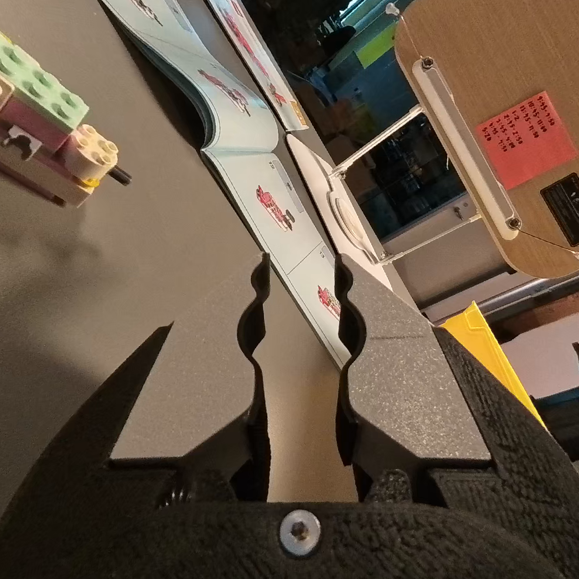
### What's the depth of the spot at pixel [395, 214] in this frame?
about 165.3 in

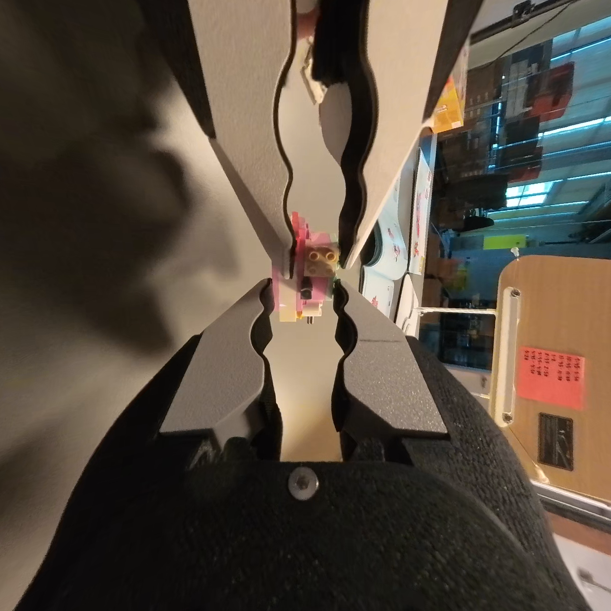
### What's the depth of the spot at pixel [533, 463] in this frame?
about 14.4 in

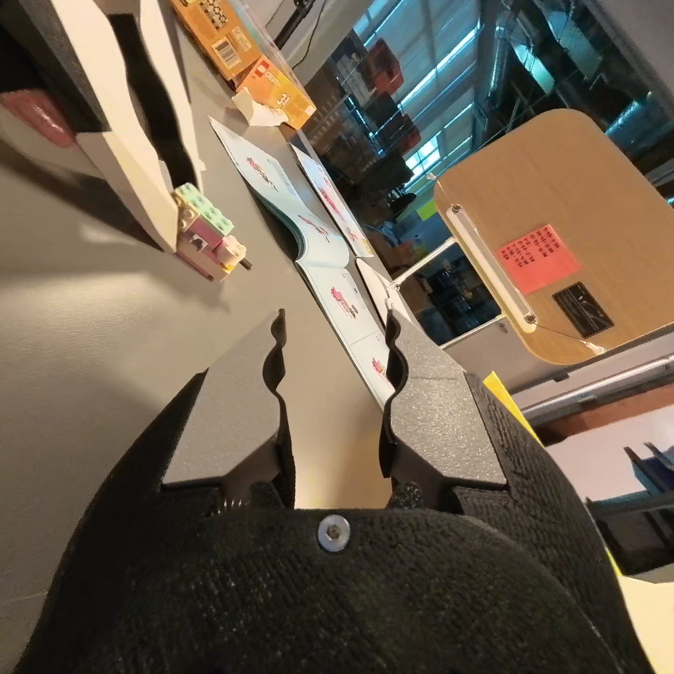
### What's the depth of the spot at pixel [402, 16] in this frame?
about 136.3 in

